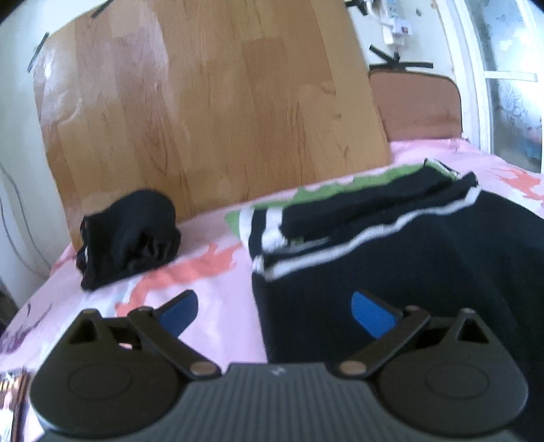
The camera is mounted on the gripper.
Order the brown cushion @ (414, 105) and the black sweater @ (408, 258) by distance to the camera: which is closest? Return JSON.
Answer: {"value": "black sweater"}
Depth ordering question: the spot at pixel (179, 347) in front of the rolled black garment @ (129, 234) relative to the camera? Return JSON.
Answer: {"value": true}
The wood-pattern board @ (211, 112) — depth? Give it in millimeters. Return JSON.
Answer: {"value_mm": 440}
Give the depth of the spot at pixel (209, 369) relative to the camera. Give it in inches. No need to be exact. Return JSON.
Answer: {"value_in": 2}
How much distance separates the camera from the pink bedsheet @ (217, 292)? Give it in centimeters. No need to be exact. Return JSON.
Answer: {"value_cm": 24}
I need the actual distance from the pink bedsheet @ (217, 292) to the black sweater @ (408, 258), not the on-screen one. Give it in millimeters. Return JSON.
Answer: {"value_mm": 179}
